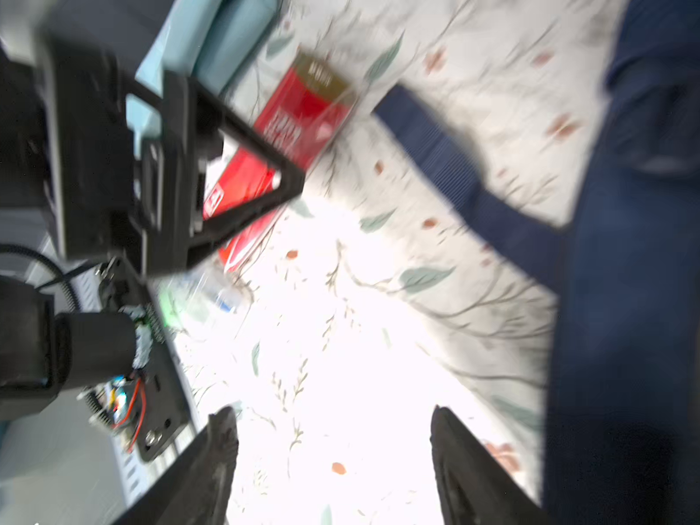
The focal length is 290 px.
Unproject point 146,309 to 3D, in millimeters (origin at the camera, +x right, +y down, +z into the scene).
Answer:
(-206, 44, 289)

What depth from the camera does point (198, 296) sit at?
26.0cm

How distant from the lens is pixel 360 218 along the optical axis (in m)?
0.195

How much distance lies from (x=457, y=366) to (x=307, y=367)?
9.6 centimetres

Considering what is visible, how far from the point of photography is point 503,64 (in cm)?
16.6

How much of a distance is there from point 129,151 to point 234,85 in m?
0.218

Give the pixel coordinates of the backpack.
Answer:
[636,318]

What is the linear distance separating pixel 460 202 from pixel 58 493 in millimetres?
518

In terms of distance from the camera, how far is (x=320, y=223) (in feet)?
0.688

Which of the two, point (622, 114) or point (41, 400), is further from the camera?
point (41, 400)

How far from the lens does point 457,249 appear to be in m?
0.165

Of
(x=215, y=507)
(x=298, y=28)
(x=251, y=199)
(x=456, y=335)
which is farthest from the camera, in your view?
(x=298, y=28)

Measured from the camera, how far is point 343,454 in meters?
0.182

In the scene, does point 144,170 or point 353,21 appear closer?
point 144,170

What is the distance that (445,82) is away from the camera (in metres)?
0.180

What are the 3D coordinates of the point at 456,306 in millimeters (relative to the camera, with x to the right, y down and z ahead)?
(57, 22, 163)

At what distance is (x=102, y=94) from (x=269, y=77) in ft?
0.650

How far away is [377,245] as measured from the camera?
0.188 m
